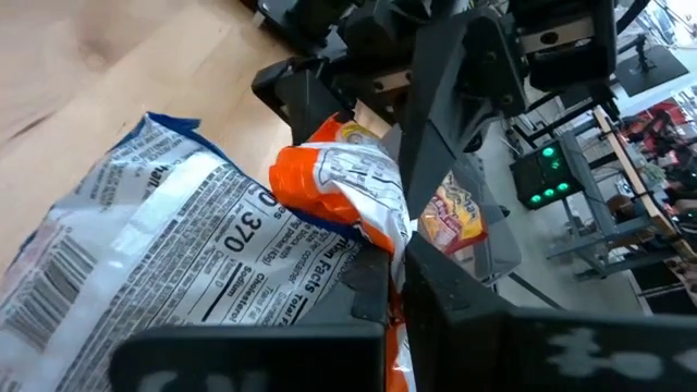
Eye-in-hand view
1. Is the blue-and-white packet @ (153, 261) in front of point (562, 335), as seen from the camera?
No
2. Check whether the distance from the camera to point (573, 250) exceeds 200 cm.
Yes
